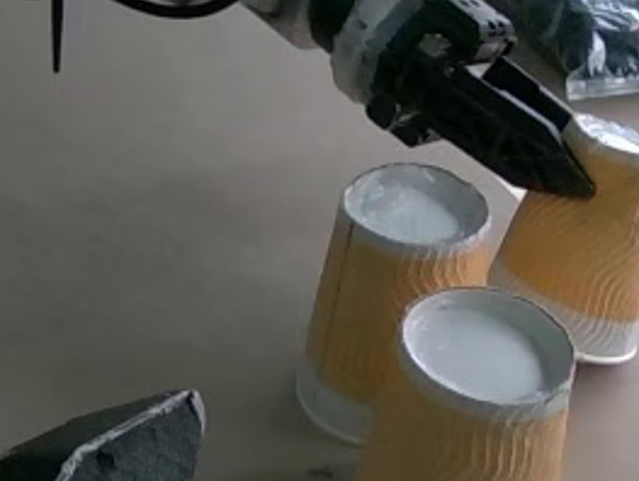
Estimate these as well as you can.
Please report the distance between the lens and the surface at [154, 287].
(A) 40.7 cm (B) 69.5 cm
A
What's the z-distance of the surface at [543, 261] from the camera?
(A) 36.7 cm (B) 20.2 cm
A
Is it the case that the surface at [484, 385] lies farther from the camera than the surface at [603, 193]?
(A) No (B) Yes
A
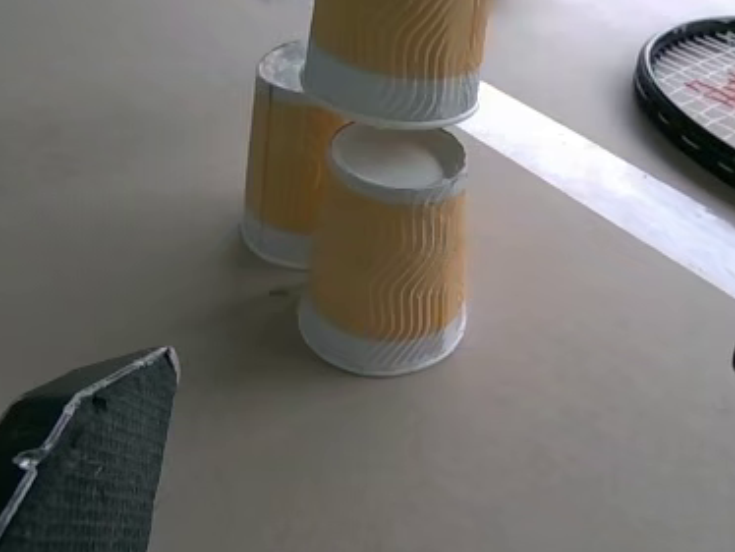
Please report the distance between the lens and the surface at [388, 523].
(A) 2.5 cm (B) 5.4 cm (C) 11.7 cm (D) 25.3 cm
D
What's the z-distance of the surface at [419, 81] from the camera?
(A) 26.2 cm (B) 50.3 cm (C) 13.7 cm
A
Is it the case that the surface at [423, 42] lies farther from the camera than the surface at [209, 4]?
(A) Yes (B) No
B
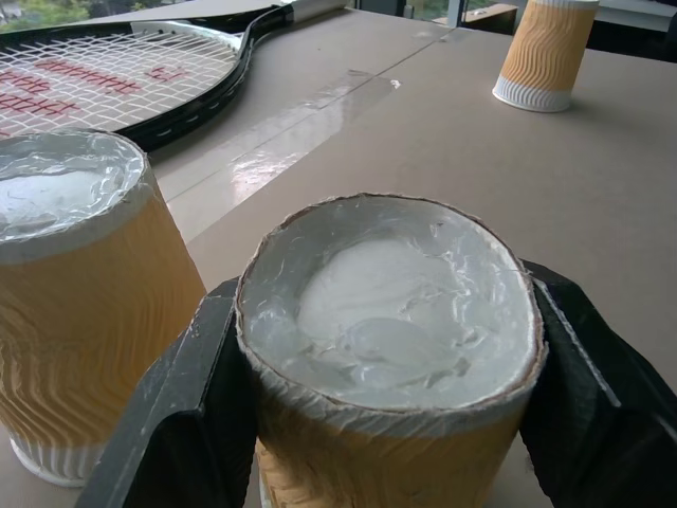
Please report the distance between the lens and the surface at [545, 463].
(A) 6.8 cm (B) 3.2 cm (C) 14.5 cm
A
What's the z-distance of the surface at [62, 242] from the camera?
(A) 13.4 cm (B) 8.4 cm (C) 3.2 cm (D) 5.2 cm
B
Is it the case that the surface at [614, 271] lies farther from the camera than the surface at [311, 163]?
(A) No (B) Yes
A
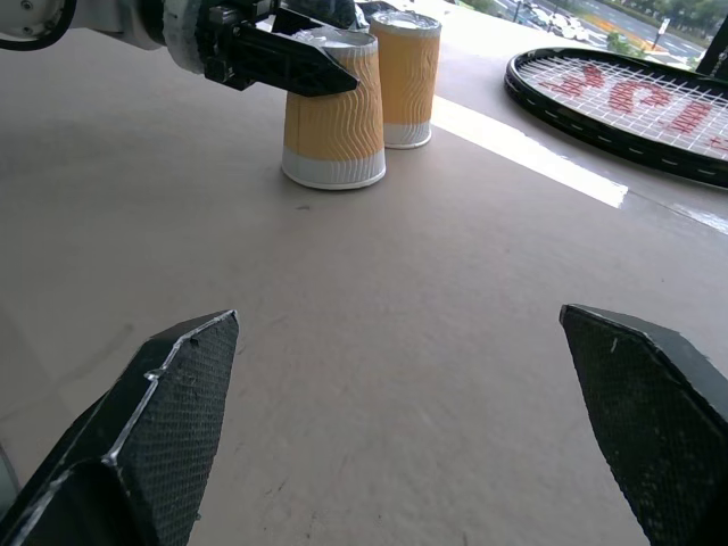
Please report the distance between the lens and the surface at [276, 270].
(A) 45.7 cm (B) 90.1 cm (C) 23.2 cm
C
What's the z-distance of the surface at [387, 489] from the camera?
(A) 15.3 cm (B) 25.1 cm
A
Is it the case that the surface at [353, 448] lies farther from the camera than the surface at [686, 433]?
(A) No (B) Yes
B
